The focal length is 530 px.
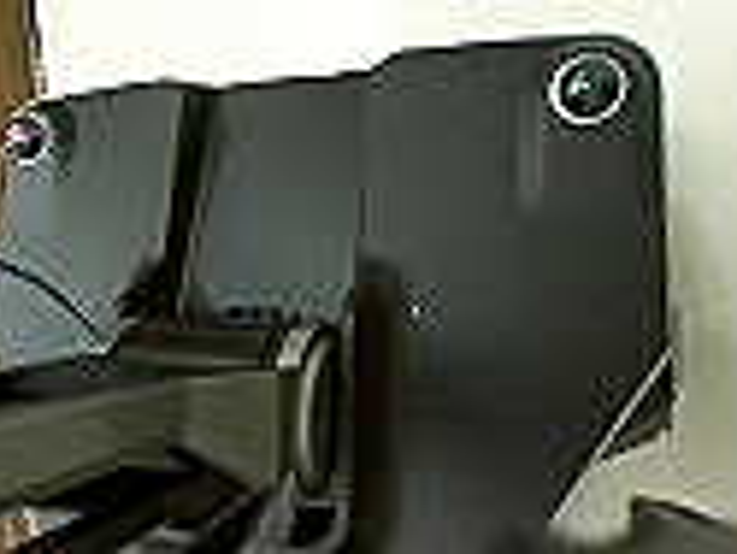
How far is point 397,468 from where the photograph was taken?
0.377m

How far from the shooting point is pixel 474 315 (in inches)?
15.10

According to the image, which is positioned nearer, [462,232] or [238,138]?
[462,232]

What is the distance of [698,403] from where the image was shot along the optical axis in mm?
610

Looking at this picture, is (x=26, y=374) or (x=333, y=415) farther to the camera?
(x=333, y=415)

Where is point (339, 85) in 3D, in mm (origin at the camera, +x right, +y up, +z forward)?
(-28, 181, 502)

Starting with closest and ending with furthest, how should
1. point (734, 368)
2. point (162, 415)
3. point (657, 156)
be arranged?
point (162, 415)
point (657, 156)
point (734, 368)

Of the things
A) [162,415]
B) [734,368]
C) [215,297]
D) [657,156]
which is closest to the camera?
[162,415]

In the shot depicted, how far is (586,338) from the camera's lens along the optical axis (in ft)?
1.198

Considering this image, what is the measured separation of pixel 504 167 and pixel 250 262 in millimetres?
239

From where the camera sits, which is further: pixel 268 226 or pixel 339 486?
pixel 268 226

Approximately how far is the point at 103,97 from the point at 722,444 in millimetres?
771

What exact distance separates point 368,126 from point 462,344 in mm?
189

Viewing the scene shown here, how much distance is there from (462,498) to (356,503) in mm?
75

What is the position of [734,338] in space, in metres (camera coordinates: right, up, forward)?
(0.418, -0.071, 0.603)

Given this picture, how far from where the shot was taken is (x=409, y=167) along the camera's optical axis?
41.2cm

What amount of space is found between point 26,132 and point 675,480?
31.73 inches

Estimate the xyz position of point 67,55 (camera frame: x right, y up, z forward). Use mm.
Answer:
(-493, 364, 880)

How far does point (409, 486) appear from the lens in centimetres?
37.4

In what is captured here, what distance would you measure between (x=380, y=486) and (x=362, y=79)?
1.162 feet

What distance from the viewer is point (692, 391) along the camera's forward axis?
2.008 feet

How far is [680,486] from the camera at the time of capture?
612 mm

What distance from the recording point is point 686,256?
2.030ft
